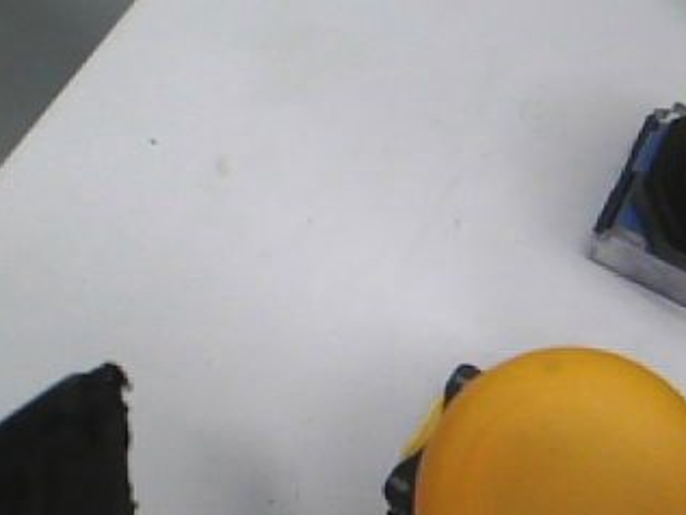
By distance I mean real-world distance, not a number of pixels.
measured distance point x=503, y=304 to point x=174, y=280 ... 64mm
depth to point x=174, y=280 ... 211mm
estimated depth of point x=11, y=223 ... 215mm
